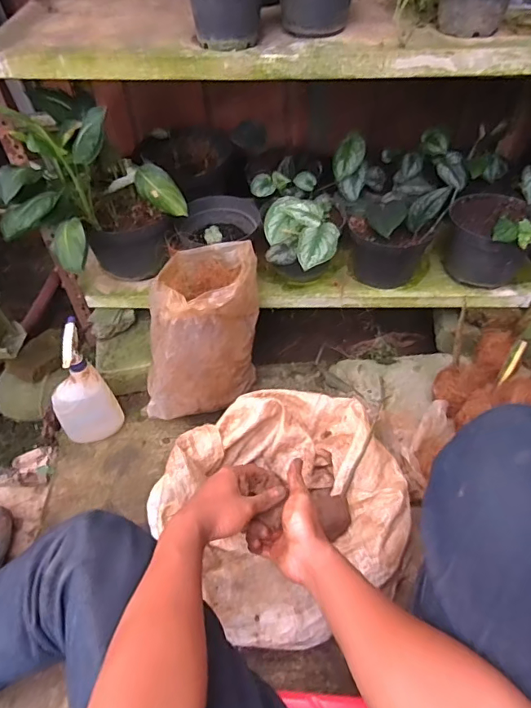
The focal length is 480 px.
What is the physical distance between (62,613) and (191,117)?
3.745ft

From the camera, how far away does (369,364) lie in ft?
3.509

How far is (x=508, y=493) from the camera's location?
43.8cm

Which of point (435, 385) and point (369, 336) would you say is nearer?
point (435, 385)

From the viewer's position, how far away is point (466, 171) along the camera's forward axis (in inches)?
36.95

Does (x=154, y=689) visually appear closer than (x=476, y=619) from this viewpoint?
Yes

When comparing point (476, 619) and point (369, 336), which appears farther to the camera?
point (369, 336)

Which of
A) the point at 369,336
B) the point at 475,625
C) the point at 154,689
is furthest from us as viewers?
the point at 369,336

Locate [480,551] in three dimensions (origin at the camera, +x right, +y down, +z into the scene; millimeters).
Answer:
(195, 179, 436)

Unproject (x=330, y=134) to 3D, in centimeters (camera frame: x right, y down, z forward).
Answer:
(15.5, -52.2, 113.8)

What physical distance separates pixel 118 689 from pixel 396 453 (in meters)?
0.625

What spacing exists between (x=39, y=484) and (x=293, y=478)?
601 millimetres

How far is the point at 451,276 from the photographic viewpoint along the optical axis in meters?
1.012

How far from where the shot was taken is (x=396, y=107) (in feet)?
3.277

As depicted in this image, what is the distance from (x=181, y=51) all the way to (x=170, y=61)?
24 millimetres

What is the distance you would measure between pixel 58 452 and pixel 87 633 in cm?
57.5

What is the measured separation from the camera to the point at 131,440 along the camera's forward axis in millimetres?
974

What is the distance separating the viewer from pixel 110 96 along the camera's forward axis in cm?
115.7

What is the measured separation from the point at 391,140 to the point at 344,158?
154mm

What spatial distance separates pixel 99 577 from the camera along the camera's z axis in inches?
18.46

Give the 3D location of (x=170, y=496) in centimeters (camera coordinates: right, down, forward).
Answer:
(-14.7, 22.1, 73.8)

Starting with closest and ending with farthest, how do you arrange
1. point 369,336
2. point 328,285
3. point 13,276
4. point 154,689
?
point 154,689
point 328,285
point 369,336
point 13,276

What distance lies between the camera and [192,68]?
0.670m
